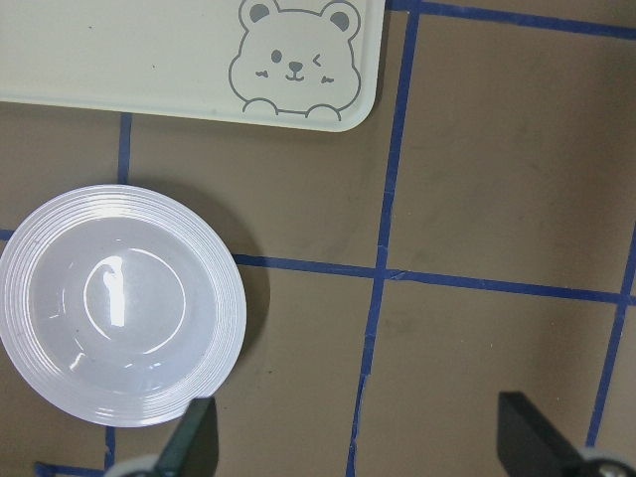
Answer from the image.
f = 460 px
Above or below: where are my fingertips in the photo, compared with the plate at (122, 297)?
below

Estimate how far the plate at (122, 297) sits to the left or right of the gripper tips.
198 mm left

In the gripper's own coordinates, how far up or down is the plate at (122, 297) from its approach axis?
28 mm down

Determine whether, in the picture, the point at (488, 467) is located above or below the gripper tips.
below

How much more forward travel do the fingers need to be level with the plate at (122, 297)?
271 mm

